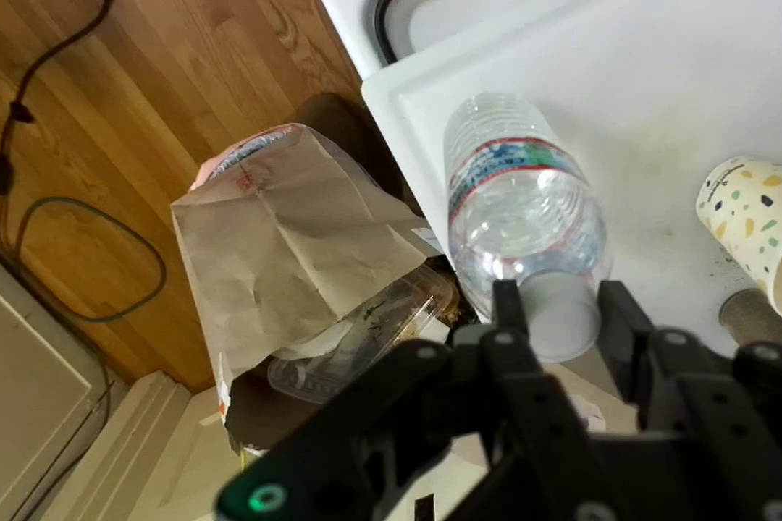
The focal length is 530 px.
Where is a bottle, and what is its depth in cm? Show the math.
Location: (528, 229)
Endpoints: (449, 230), (604, 223)
Size in the image = √((604 − 449)² + (230 − 223)²) = 155 px
Actual size ≈ 6.0 cm
Depth = focal length × actual size ÷ size in the image = 530 × 6.0 ÷ 155 = 20.5 cm
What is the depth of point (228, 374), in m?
0.497
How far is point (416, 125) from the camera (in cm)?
34.6
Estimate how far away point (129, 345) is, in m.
1.507
